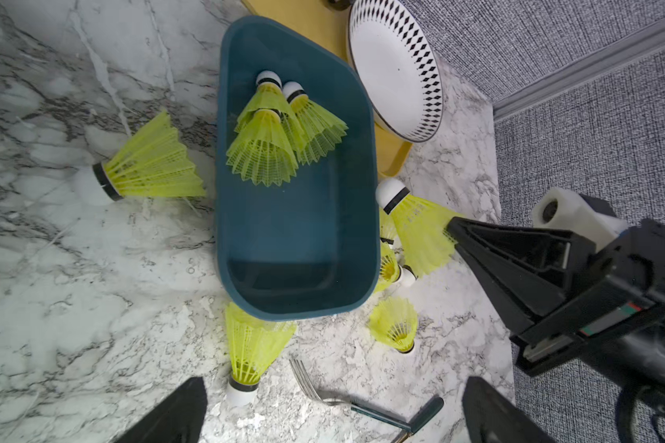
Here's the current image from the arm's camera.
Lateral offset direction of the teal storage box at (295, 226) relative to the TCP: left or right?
left
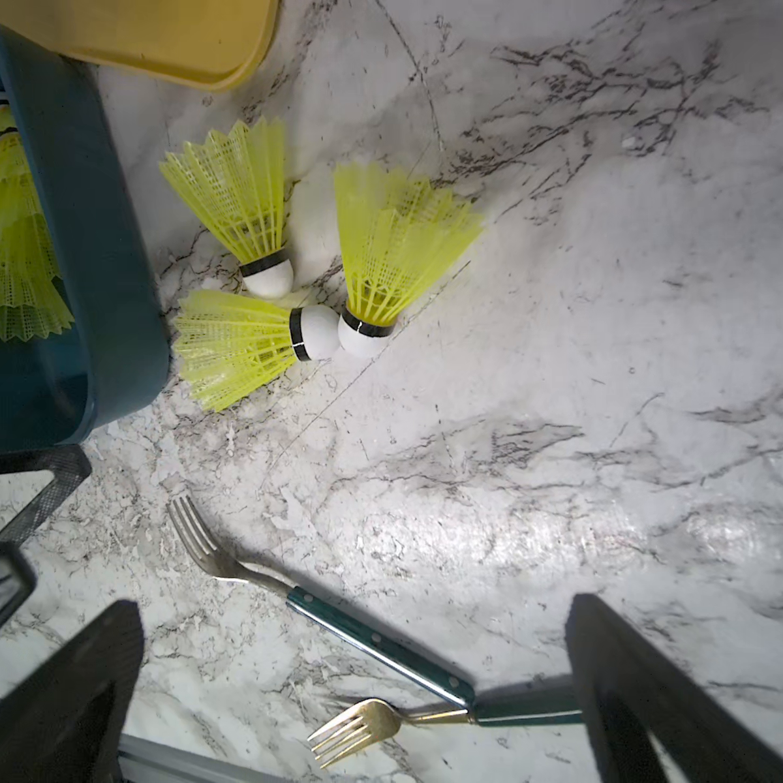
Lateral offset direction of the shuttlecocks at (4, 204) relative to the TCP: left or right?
left
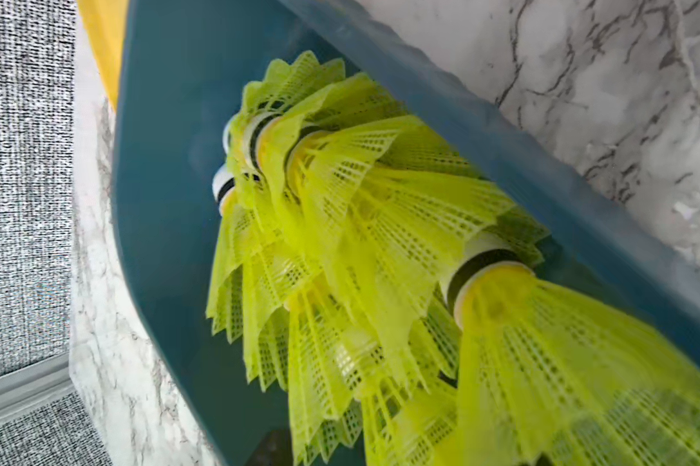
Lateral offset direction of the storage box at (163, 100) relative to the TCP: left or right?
left
